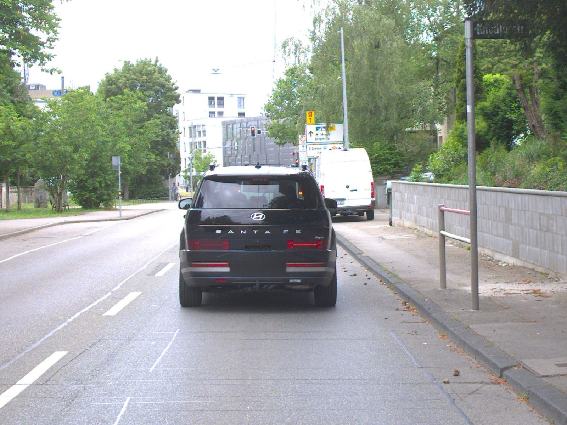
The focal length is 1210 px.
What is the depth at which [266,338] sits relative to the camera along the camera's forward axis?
11.3 m

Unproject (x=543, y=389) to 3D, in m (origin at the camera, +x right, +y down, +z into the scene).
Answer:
(1.70, 1.15, 7.94)

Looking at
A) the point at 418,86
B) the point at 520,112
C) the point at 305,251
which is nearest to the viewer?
the point at 305,251

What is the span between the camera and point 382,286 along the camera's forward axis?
16.7m

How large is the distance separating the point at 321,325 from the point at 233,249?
1.63 meters

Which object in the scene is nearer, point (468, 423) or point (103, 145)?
point (468, 423)

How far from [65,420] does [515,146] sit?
76.4 feet

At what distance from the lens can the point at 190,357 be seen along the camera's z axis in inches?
395

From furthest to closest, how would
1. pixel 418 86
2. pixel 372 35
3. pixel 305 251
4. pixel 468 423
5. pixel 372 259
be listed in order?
pixel 418 86
pixel 372 35
pixel 372 259
pixel 305 251
pixel 468 423

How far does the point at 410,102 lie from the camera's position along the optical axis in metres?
59.8

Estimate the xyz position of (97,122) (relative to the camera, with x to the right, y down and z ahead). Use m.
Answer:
(-9.47, -4.57, 61.69)

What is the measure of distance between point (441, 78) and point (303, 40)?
24.4 ft

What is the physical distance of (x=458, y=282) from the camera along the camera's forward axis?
15.6 metres

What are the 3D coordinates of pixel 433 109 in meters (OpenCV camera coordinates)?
(7.58, -5.16, 61.32)

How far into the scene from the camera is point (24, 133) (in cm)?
6906

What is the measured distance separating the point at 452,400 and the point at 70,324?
17.6ft

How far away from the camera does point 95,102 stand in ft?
203

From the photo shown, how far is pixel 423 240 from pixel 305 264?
1194 centimetres

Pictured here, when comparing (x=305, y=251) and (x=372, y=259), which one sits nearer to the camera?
(x=305, y=251)

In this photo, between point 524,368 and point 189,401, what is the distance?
2585 millimetres

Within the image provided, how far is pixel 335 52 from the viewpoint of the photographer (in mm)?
61643

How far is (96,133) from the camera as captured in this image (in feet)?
207

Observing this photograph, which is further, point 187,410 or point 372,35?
point 372,35
